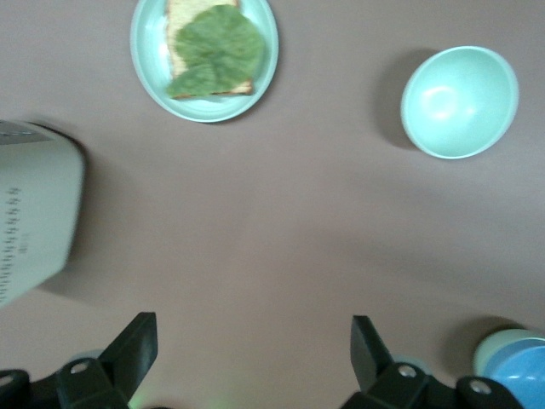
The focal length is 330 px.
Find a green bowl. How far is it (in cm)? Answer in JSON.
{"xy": [461, 95], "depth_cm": 44.6}
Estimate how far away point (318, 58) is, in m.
0.461
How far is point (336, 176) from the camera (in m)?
0.502
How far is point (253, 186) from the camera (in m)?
0.515
